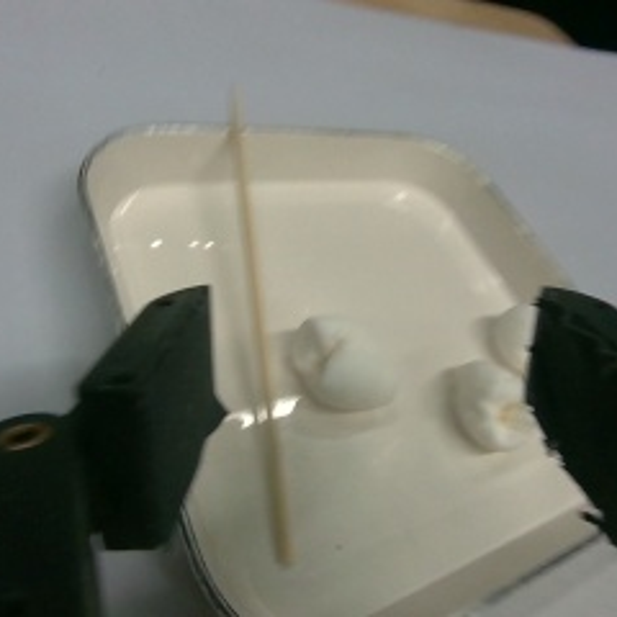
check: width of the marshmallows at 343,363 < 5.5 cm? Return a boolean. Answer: True
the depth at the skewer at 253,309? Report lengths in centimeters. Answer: Approximately 16.3 cm.
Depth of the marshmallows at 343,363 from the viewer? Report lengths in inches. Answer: Approximately 5.7 in.
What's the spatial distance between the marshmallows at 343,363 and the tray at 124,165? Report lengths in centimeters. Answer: Approximately 8.7 cm.
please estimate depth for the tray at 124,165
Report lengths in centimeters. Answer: Approximately 16.4 cm.
